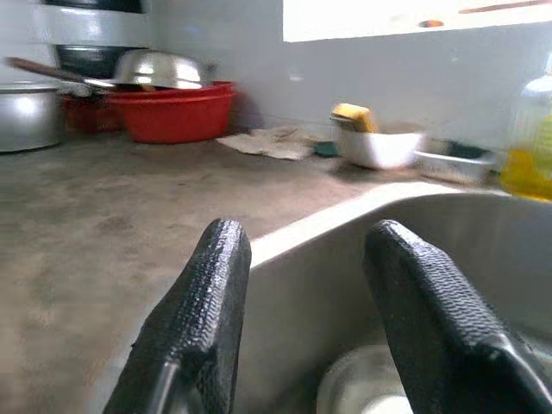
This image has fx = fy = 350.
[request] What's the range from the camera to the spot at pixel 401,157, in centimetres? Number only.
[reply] 48.2
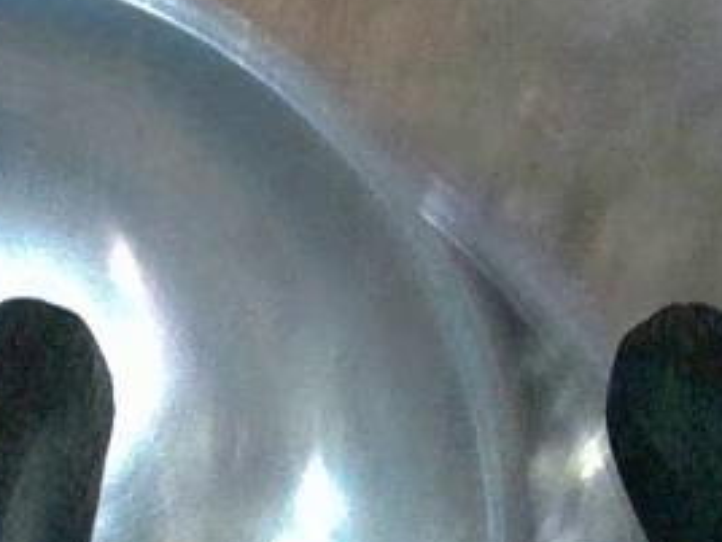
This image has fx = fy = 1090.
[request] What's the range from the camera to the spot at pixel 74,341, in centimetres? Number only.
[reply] 9.2
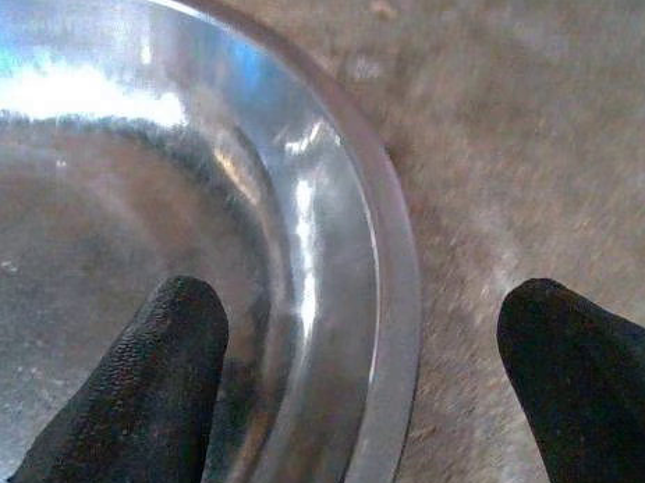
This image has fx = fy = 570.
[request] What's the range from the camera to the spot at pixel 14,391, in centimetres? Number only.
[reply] 11.2
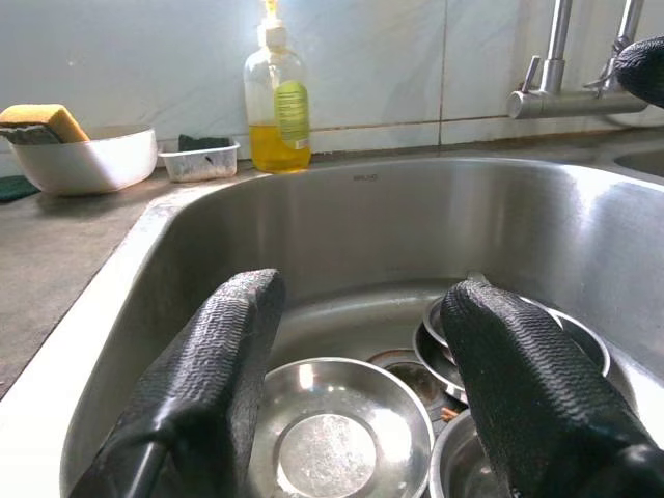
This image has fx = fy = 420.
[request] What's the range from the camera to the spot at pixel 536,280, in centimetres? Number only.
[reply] 50.6
